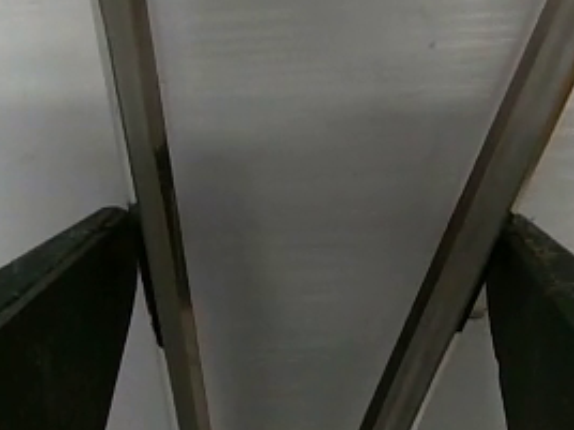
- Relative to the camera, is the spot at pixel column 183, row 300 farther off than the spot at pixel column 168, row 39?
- Yes
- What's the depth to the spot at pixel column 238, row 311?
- Around 16.1 cm
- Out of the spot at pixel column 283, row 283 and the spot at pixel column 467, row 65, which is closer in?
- The spot at pixel column 467, row 65
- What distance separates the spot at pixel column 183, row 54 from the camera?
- Around 13.9 cm
